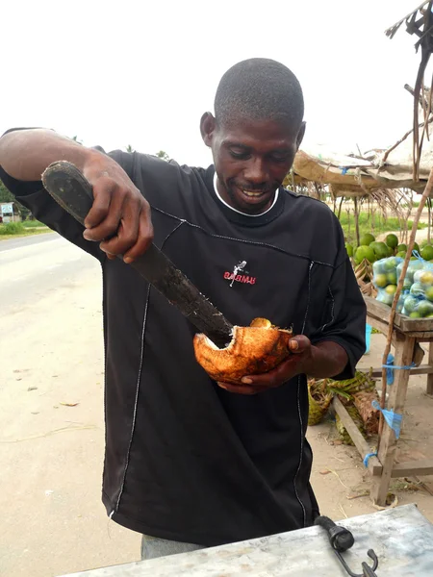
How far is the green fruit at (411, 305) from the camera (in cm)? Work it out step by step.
Edges: (413, 296), (406, 315)
Physical span ≈ 12.7 cm
Span in pixels = sqrt((413 - 406)^2 + (315 - 296)^2) = 20 px
Focal length ≈ 510 px
Depth = focal length * physical span / span in pixels = 510 * 12.7 / 20 = 323.9 cm
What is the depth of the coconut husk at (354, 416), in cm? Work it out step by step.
Edges: (335, 413), (349, 445)
Physical span ≈ 28.9 cm
Span in pixels = sqrt((349 - 335)^2 + (445 - 413)^2) = 35 px
Depth = focal length * physical span / span in pixels = 510 * 28.9 / 35 = 421.1 cm
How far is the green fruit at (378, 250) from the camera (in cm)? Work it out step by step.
Edges: (375, 241), (384, 258)
Physical span ≈ 18.4 cm
Span in pixels = sqrt((384 - 375)^2 + (258 - 241)^2) = 19 px
Depth = focal length * physical span / span in pixels = 510 * 18.4 / 19 = 493.9 cm
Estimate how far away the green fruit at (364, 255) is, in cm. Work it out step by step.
Edges: (353, 255), (375, 255)
Physical span ≈ 20.7 cm
Span in pixels = 375 - 353 = 22 px
Depth = focal length * physical span / span in pixels = 510 * 20.7 / 22 = 479.9 cm
